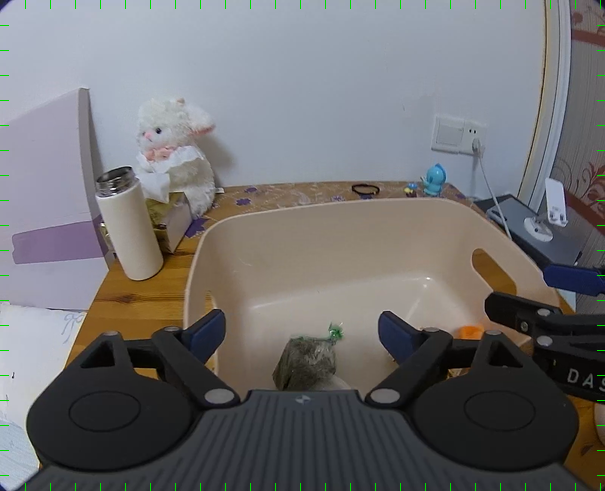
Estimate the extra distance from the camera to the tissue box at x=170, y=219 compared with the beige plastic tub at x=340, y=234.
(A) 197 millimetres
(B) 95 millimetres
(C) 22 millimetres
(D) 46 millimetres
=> B
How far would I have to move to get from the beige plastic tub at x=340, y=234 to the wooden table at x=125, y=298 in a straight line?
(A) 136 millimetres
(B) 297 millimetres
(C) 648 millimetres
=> B
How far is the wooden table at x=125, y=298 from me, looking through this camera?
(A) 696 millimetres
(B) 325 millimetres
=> B
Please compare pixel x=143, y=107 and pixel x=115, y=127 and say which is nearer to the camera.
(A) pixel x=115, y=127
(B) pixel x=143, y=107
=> B
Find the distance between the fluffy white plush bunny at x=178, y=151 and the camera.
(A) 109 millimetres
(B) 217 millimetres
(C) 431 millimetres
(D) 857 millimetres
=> C
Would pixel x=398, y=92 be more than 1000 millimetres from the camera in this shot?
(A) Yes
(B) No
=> B
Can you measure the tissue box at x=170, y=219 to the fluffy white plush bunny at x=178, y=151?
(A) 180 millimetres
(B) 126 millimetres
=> B
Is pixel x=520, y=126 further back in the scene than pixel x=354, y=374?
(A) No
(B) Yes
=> B
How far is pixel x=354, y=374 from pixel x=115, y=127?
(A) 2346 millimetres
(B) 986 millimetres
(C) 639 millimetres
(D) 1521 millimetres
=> C
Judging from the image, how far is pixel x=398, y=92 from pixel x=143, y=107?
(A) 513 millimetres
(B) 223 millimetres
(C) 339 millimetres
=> A
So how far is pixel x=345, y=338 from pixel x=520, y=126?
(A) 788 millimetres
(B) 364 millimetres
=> A
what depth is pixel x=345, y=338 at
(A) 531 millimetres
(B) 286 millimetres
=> B
